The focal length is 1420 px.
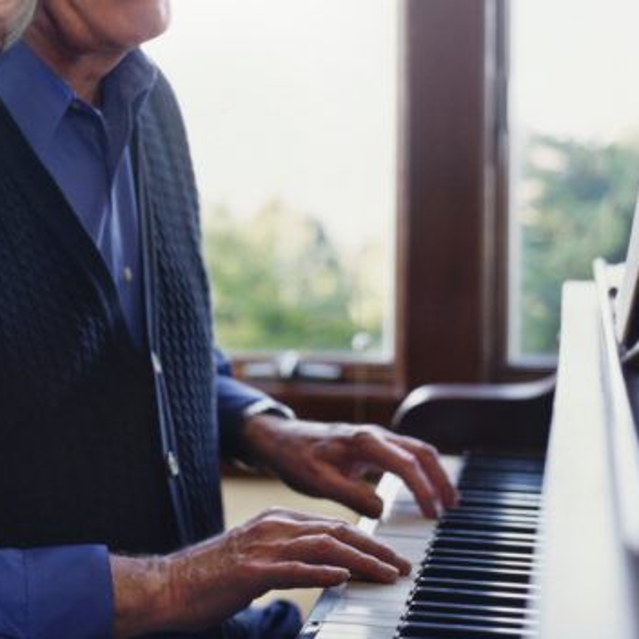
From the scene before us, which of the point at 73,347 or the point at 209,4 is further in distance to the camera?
the point at 209,4

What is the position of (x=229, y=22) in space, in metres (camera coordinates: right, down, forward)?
(-0.17, -0.55, 2.63)

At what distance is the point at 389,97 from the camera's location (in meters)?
2.57

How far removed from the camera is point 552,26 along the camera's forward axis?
249cm

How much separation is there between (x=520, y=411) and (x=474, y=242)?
0.85m

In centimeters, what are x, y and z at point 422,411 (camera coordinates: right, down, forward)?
(12, 11, 172)

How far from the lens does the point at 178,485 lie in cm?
153

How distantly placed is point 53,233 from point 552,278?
1.30 metres

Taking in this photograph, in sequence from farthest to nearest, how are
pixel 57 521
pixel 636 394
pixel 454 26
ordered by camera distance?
pixel 454 26
pixel 57 521
pixel 636 394

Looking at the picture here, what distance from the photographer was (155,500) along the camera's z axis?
150 cm

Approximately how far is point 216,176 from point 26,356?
4.31 feet

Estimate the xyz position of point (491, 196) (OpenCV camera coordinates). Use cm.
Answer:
(30, -22, 251)

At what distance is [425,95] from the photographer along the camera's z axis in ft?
8.17

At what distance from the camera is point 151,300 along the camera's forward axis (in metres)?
1.56

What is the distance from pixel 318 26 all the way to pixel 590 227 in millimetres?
617

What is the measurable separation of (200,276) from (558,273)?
0.98 meters

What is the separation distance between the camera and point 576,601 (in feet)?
1.95

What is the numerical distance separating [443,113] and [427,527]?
1.24 metres

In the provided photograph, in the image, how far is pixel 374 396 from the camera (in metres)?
2.57

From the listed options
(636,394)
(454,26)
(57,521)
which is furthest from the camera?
(454,26)

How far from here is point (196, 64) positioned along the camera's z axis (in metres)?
2.64

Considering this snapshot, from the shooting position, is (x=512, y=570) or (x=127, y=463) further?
(x=127, y=463)

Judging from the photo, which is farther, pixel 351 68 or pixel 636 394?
pixel 351 68
